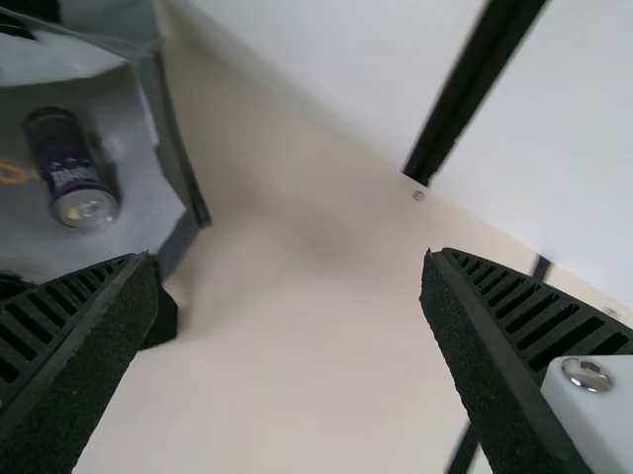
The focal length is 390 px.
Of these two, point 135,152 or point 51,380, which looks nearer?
point 51,380

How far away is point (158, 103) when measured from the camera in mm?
245

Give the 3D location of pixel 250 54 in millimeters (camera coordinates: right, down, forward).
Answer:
(-87, -238, 505)

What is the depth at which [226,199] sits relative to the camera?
17.95 inches

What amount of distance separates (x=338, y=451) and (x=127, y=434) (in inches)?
7.40

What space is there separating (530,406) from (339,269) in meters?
0.37

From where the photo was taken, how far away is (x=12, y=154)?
0.41 meters

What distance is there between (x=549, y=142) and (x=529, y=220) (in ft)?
0.36

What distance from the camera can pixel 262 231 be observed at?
0.44 meters

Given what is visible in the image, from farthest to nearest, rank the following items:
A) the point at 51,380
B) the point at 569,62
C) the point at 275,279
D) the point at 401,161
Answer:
the point at 401,161
the point at 275,279
the point at 569,62
the point at 51,380

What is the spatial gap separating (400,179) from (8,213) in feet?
1.42

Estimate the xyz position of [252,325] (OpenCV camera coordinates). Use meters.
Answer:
(-0.065, 0.090, 0.393)

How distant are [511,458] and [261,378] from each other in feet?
1.09

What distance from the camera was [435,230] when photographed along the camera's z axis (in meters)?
0.47

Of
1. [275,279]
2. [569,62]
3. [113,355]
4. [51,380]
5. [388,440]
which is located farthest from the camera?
[275,279]

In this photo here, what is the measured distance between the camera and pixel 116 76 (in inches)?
18.79

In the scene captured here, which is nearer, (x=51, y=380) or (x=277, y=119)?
(x=51, y=380)

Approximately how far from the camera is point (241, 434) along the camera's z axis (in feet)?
1.14

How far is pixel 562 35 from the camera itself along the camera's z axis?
292 millimetres

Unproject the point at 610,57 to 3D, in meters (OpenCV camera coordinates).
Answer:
(0.218, -0.133, 0.285)

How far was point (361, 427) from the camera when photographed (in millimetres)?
361

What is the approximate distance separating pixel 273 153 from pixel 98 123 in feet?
0.68

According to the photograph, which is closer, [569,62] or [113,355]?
[113,355]
